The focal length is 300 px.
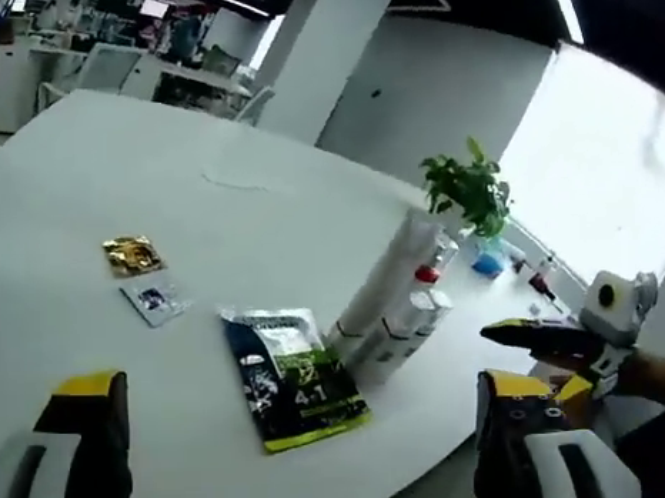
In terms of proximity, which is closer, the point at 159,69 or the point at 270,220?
the point at 270,220

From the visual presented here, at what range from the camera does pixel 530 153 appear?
2100 mm

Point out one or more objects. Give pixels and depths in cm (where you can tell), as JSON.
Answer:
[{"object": "skincare bottles", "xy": [396, 311], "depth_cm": 27.8}, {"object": "small gold sachet", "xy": [132, 254], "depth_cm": 29.5}, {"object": "small pale sachet", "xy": [154, 301], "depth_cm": 26.6}, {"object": "white table", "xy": [13, 311]}]

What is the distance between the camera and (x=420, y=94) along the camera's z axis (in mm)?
2907

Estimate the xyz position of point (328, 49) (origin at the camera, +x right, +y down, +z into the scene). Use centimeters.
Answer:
(0.8, -200.8, 256.9)

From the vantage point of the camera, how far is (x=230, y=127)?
0.956 meters

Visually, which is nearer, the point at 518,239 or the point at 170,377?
the point at 170,377

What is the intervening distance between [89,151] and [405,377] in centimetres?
65.3

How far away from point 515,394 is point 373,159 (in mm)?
3476

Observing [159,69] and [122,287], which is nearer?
[122,287]

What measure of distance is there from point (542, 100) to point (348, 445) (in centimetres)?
292.7

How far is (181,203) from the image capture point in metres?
0.436

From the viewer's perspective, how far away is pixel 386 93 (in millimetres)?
3250

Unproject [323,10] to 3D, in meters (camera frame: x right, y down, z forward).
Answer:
(-0.029, -2.313, 2.270)

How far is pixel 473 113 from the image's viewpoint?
2.470 m

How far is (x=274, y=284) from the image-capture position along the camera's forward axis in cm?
38.7

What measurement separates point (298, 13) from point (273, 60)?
0.599m

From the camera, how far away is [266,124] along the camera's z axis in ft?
9.244
